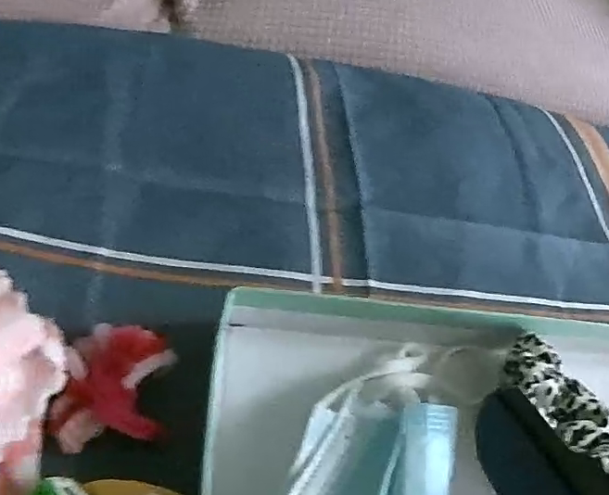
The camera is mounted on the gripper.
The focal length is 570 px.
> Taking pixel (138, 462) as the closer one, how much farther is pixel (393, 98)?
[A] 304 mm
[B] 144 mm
[B]
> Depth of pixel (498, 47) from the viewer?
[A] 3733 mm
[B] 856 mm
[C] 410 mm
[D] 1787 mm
[C]
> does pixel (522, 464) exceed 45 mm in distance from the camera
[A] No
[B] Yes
[B]
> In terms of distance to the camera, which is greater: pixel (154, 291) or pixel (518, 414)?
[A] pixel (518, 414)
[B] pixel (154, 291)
[B]
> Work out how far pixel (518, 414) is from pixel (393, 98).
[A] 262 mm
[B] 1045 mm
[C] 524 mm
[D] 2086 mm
[A]
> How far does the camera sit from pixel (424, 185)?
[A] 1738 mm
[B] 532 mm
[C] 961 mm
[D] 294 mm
[D]
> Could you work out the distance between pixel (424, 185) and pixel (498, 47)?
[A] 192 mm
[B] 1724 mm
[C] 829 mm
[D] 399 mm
[A]
